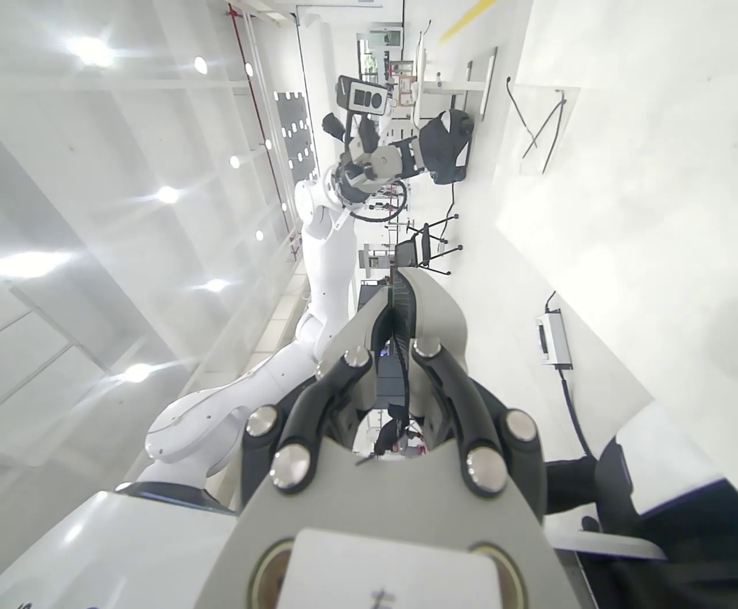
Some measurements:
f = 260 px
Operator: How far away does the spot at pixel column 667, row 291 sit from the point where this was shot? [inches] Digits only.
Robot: 7.1
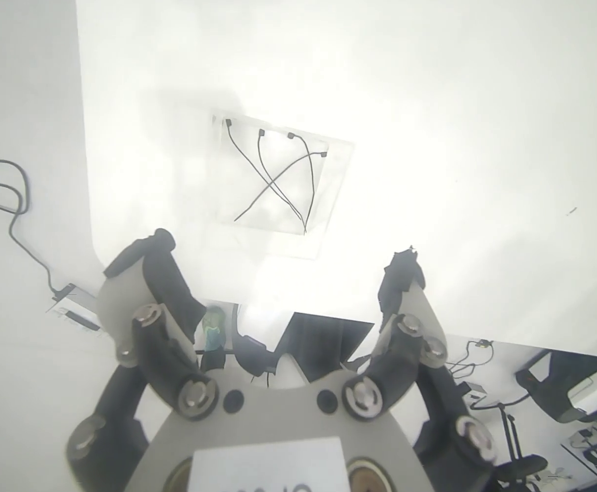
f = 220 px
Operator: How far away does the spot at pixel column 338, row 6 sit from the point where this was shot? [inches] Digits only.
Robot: 5.7
